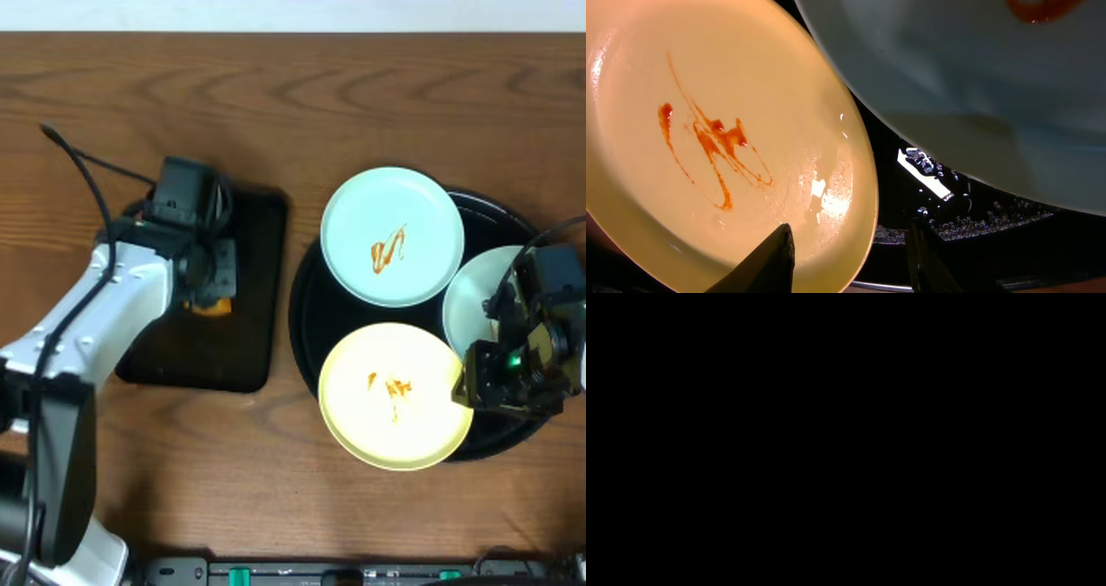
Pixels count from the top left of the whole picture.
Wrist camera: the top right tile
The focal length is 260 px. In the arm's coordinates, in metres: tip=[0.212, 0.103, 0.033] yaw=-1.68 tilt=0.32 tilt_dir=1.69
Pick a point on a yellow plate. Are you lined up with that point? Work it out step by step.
Yellow plate: pixel (709, 139)
Where the gripper would land: (861, 197)
Offset right in the picture ≈ -0.086 m
Offset up in the picture ≈ 0.012 m
Picture right, in the arm's axes = (cos(yaw), sin(yaw)) = (cos(-1.68), sin(-1.68)) = (-0.109, -0.994)
Picture up, in the arm's axes = (-sin(yaw), cos(yaw)) = (0.994, -0.109)
Move = offset right × picture right + offset up × picture up = -0.086 × (-0.109, -0.994) + 0.012 × (0.994, -0.109) = (0.021, 0.084) m
Target = tip + move = (0.212, 0.103) + (0.021, 0.084) = (0.233, 0.187) m
Distance to move = √(0.021² + 0.084²) = 0.087 m
Lined up (within 0.02 m)? 0.087 ≥ 0.02, so no
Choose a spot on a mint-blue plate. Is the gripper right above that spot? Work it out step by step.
Mint-blue plate: pixel (976, 81)
Where the gripper would land: (861, 197)
Offset right in the picture ≈ 0.037 m
Offset up in the picture ≈ 0.051 m
Picture right, in the arm's axes = (cos(yaw), sin(yaw)) = (cos(-1.68), sin(-1.68)) = (-0.109, -0.994)
Picture up, in the arm's axes = (-sin(yaw), cos(yaw)) = (0.994, -0.109)
Move = offset right × picture right + offset up × picture up = 0.037 × (-0.109, -0.994) + 0.051 × (0.994, -0.109) = (0.047, -0.042) m
Target = tip + move = (0.212, 0.103) + (0.047, -0.042) = (0.259, 0.061) m
Distance to move = √(0.047² + (-0.042)²) = 0.063 m
Lined up (within 0.02 m)? 0.063 ≥ 0.02, so no
